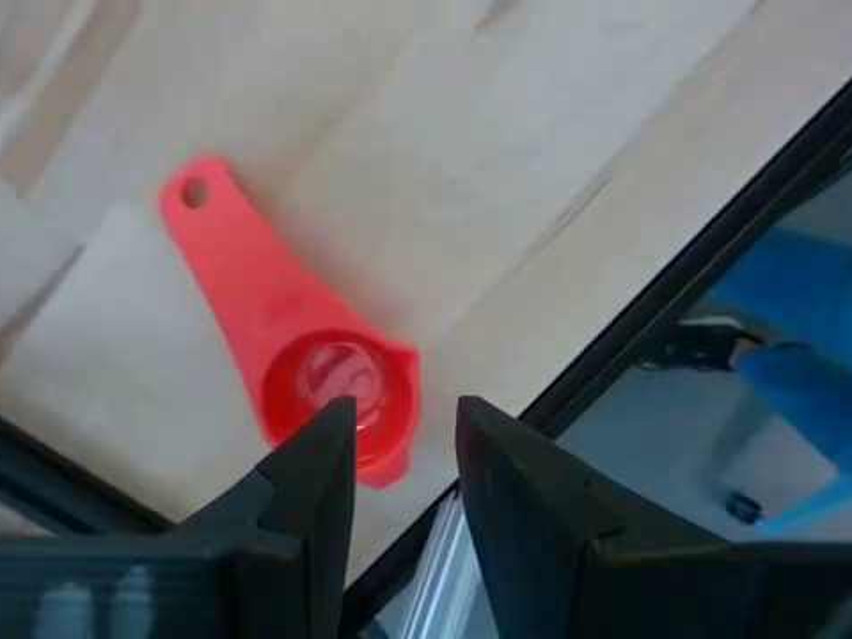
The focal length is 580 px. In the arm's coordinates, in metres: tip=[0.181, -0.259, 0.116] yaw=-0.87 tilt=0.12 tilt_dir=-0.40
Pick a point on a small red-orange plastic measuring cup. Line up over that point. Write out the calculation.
Small red-orange plastic measuring cup: pixel (295, 343)
Spot straight below the gripper: (351, 278)
Gap right in the image ≈ -0.023 m
Gap up in the image ≈ -0.018 m
Image right, in the arm's axes = (cos(yaw), sin(yaw)) = (cos(-0.87), sin(-0.87)) = (0.645, -0.764)
Image up, in the arm's axes = (-sin(yaw), cos(yaw)) = (0.764, 0.645)
Move = gap right × image right + gap up × image up = -0.023 × (0.645, -0.764) + (-0.018) × (0.764, 0.645) = (-0.029, 0.006) m
Target = tip + move = (0.181, -0.259) + (-0.029, 0.006) = (0.152, -0.253) m
Length of the move = √((-0.029)² + 0.006²) = 0.030 m
Lined up before the move (within 0.02 m)? 0.030 ≥ 0.02, so no
